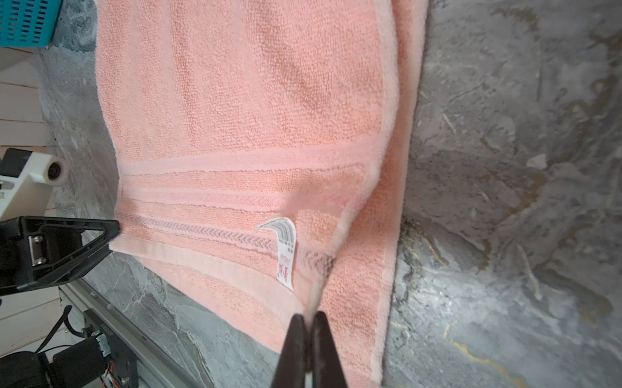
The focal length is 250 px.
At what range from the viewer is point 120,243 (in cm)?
29.0

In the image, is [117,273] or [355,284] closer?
[355,284]

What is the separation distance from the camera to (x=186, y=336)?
274 millimetres

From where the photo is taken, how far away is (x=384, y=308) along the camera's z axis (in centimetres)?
14.4

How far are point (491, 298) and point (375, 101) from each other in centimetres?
10.3

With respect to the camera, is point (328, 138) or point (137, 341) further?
point (137, 341)

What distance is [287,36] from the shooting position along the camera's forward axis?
0.449ft

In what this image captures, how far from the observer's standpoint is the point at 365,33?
120mm

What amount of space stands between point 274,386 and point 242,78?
15.6 centimetres

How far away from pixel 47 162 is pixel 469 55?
0.395 meters

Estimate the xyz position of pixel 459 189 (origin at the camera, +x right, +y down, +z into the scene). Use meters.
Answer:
(0.069, -0.002, 0.116)

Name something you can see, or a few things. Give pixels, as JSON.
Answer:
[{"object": "tag", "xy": [285, 253]}]

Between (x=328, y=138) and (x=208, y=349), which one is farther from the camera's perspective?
(x=208, y=349)

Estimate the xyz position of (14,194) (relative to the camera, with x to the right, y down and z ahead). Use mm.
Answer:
(-302, 0, 244)

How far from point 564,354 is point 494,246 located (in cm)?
4.7

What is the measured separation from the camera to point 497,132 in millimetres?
105

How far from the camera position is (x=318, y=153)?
142 millimetres

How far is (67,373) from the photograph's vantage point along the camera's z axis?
1.167ft
